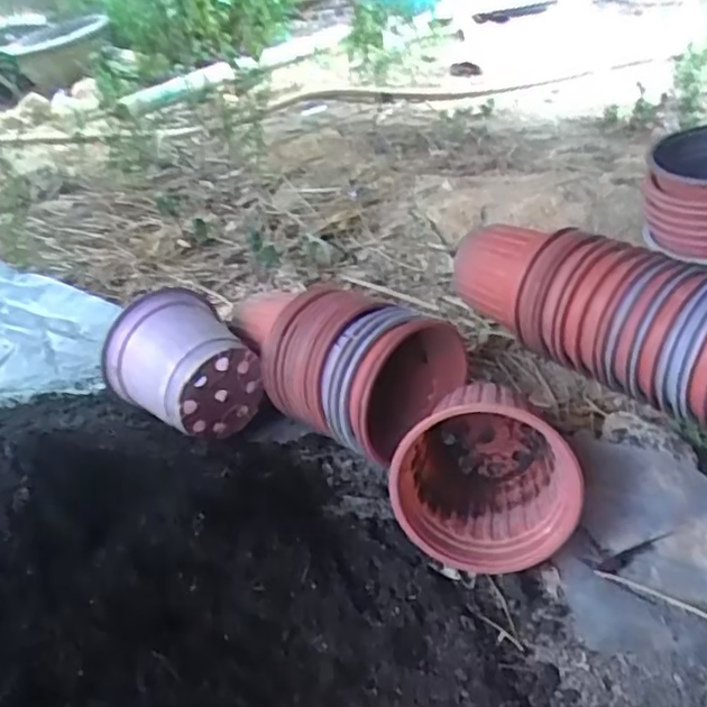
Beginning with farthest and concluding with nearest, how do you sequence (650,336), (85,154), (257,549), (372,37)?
(372,37)
(85,154)
(650,336)
(257,549)

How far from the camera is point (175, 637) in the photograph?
587 millimetres

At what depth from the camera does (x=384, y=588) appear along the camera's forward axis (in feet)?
2.223

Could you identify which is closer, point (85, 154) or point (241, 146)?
point (241, 146)

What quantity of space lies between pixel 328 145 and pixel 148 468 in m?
1.418

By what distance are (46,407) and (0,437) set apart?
419mm

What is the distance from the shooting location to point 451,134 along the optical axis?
1.916 m

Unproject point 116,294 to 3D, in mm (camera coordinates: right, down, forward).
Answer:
(-437, -108, 1324)

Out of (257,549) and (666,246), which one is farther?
(666,246)

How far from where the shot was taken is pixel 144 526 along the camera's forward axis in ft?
1.991

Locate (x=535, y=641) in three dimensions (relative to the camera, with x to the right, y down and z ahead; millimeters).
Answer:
(164, 258, 646)

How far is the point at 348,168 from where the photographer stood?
173.3 centimetres

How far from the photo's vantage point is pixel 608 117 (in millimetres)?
1960

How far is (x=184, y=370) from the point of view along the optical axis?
0.819m

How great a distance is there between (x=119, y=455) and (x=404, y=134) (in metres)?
1.489

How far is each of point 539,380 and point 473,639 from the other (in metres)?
0.429

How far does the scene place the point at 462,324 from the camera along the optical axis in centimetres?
109.1

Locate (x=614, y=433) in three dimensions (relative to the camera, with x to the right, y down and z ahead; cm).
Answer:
(29.8, 9.2, 82.2)

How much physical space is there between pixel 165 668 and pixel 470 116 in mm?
1724

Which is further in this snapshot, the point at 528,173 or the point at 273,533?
the point at 528,173

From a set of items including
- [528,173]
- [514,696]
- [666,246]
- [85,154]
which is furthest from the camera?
[85,154]

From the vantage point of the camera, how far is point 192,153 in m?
2.191

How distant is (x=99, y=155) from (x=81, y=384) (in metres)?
1.414
